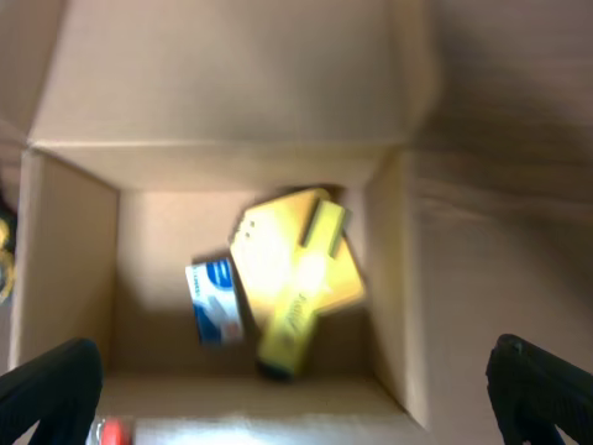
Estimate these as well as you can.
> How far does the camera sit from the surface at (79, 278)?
Close to 238 mm.
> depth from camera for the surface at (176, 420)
Depth: 189 mm.
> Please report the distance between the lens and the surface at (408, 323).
Maybe 193 mm.
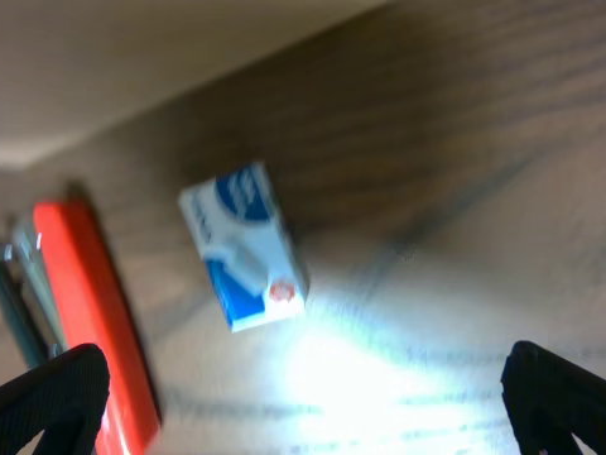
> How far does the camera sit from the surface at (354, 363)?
Close to 159 mm.
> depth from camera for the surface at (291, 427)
Depth: 165 mm.
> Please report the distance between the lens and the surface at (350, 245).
Maybe 155 mm.
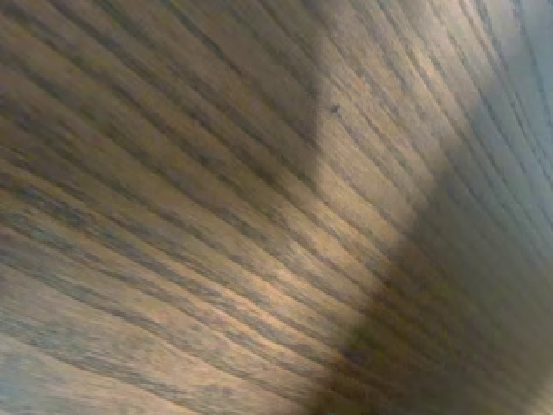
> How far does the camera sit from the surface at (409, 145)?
Close to 143 mm.
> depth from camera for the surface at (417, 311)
Depth: 177 mm.
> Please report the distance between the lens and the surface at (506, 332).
Maybe 226 mm.
